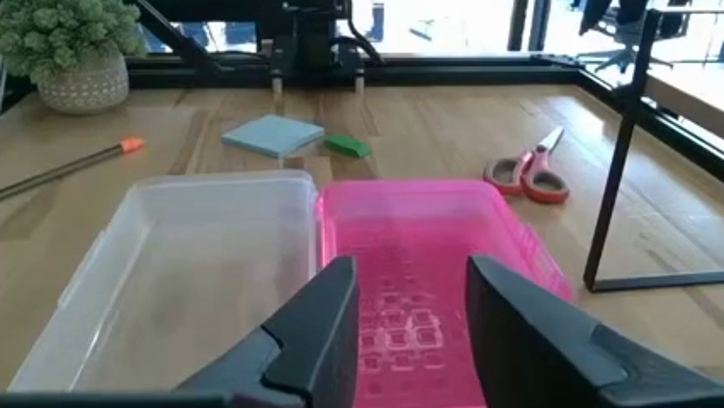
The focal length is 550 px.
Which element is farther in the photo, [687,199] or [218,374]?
[687,199]

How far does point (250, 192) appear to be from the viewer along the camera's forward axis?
0.41m

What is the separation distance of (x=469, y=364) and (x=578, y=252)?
152mm

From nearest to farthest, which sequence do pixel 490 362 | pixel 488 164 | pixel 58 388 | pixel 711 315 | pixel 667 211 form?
pixel 490 362, pixel 58 388, pixel 711 315, pixel 667 211, pixel 488 164

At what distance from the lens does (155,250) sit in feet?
1.28

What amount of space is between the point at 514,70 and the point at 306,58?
0.29 m

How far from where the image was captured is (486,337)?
0.09 meters

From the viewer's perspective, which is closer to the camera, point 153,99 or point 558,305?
point 558,305

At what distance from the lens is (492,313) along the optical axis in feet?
0.29

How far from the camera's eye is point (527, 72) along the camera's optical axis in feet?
2.52

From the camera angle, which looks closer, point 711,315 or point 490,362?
point 490,362

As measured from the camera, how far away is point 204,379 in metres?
0.06

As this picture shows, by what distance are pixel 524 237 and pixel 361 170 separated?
0.603 ft

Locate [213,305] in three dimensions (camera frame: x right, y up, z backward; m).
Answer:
(-0.091, -0.062, -0.342)

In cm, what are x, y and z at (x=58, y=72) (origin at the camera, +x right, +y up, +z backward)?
(-31.7, 13.8, -57.0)

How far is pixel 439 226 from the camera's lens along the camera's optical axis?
0.43m

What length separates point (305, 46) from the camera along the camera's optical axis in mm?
709

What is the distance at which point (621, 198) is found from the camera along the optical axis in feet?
1.57

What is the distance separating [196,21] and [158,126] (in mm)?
170

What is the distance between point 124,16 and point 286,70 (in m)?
0.21

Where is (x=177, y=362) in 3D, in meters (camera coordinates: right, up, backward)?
(-0.099, -0.086, -0.301)

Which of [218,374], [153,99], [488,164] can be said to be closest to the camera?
[218,374]

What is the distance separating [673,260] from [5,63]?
64.1 centimetres
